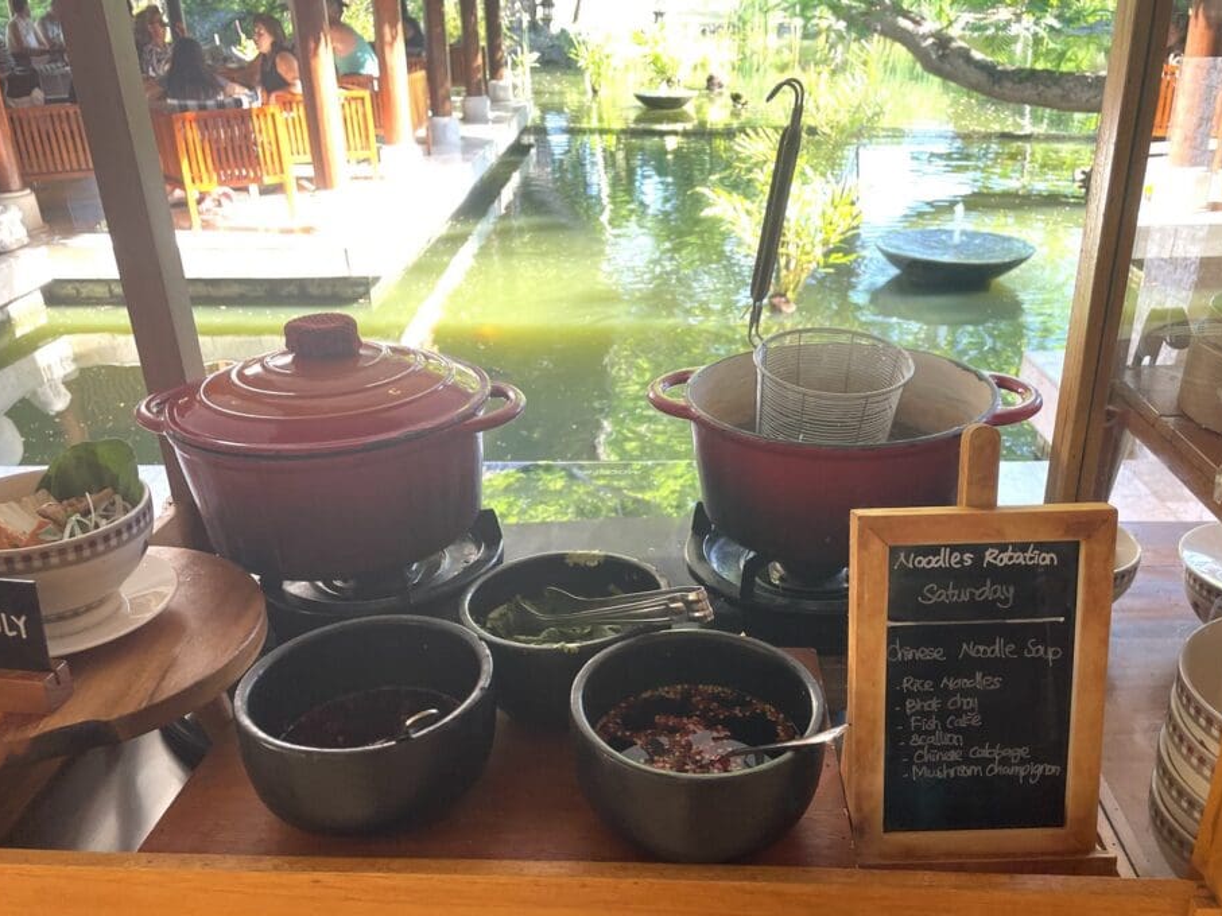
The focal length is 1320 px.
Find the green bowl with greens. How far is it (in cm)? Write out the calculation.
Location: (547, 649)
Edge pixels: (497, 697), (601, 554)
Apparent size = √((601 - 497)² + (697 - 554)²) = 177 px
Actual size ≈ 14.8 cm
Depth = focal length · actual size / apparent size = 1320 · 14.8 / 177 = 110.4 cm
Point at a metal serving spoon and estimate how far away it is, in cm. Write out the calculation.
Location: (752, 749)
Edge pixels: (623, 755), (844, 733)
Apparent size = √((844 - 623)² + (755 - 733)²) = 222 px
Actual size ≈ 16.2 cm
Depth = focal length · actual size / apparent size = 1320 · 16.2 / 222 = 96.3 cm
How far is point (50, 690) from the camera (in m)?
0.95
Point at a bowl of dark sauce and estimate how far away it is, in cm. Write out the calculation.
Location: (367, 724)
Edge pixels: (243, 759), (488, 687)
Apparent size = √((488 - 243)² + (759 - 687)²) = 255 px
Actual size ≈ 19.3 cm
Depth = focal length · actual size / apparent size = 1320 · 19.3 / 255 = 99.9 cm
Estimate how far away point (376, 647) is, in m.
1.06
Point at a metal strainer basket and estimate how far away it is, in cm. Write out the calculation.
Location: (817, 357)
Edge pixels: (767, 96), (840, 443)
Apparent size = √((840 - 767)² + (443 - 96)²) = 355 px
Actual size ≈ 32.5 cm
Depth = focal length · actual size / apparent size = 1320 · 32.5 / 355 = 120.8 cm
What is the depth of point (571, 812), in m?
0.99
